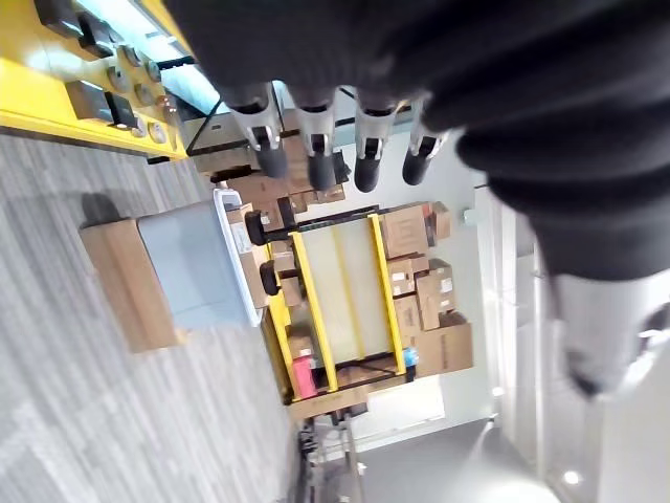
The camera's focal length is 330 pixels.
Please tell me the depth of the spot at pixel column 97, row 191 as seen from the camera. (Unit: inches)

It's about 44.0 in away.

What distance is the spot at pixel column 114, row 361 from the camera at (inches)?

Looks like 41.0 in.

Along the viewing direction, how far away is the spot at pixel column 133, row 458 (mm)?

It's 1016 mm away.

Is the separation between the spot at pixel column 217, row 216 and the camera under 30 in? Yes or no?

No

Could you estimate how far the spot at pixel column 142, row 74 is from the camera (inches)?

It's about 48.4 in away.

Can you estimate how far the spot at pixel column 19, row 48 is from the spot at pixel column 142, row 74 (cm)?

My estimate is 64.0 cm.

